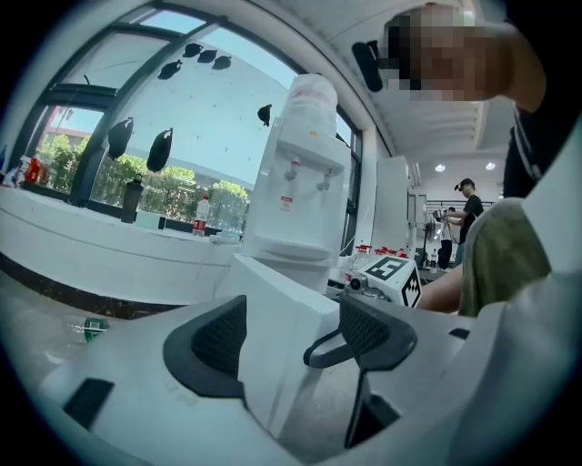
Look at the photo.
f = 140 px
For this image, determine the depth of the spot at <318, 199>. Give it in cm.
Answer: around 43.7cm
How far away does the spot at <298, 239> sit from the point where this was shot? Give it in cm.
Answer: around 40.9cm
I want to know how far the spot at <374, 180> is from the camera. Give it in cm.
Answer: around 173.7cm
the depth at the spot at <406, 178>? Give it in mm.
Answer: around 1412mm
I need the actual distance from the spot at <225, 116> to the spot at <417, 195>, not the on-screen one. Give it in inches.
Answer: around 92.0in
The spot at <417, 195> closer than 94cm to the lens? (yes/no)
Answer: no
